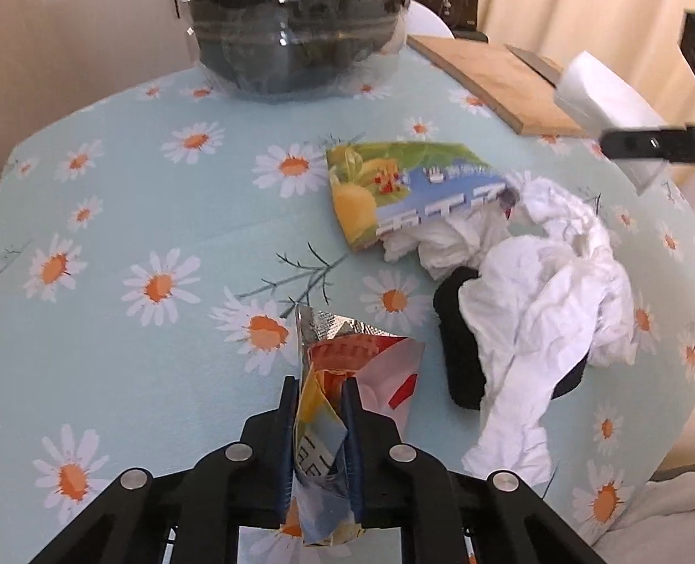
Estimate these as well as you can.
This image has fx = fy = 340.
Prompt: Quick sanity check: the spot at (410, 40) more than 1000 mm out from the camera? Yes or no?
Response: No

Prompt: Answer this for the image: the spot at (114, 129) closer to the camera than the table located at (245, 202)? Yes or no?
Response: No

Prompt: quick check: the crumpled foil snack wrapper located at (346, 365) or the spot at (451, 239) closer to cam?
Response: The crumpled foil snack wrapper located at (346, 365)

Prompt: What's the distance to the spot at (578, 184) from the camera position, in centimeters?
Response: 28.9 cm

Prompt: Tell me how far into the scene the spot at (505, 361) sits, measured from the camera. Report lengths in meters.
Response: 0.123 m

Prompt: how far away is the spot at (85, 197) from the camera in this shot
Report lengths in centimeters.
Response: 22.0 cm

